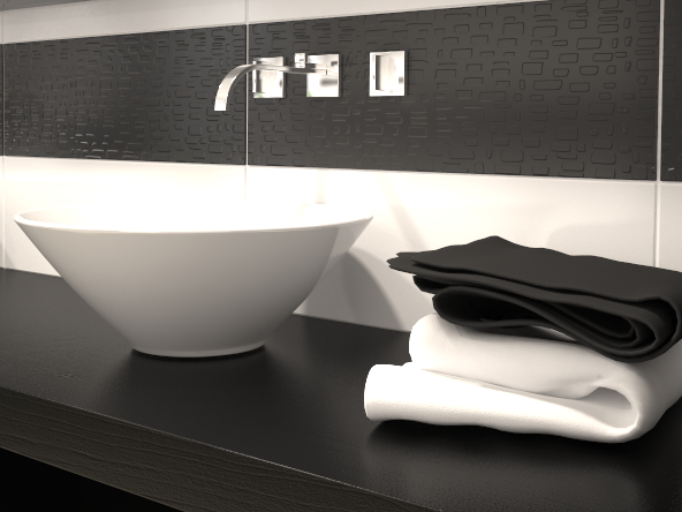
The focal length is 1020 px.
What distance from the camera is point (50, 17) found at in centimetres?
241

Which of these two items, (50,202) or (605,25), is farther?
(50,202)

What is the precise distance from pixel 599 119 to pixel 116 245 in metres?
0.73

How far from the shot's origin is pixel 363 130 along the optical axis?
182cm

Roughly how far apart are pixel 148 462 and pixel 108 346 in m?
0.48

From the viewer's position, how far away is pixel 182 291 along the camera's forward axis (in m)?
1.46

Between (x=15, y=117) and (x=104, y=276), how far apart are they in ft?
4.00

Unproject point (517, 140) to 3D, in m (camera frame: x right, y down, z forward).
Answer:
(0.28, -0.19, 1.62)

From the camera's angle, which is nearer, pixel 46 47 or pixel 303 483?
pixel 303 483

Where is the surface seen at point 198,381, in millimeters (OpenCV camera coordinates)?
(-196, 172, 1448)

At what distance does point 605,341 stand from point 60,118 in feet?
5.41

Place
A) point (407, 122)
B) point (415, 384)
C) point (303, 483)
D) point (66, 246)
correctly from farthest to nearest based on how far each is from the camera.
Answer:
point (407, 122)
point (66, 246)
point (415, 384)
point (303, 483)

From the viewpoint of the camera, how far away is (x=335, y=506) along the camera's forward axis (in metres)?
1.04

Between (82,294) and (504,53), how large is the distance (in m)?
0.75

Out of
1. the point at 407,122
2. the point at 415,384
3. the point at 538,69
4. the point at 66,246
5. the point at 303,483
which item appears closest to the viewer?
the point at 303,483

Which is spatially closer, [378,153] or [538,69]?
[538,69]

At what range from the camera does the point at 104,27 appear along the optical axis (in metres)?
2.28

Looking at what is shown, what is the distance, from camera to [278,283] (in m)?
1.50

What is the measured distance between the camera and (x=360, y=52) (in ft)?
5.95

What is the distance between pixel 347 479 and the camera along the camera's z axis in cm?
104

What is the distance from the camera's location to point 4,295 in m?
2.18

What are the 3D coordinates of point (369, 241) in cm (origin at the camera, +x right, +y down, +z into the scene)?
(5, -3, 184)

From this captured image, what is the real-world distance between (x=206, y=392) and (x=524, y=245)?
0.57 metres
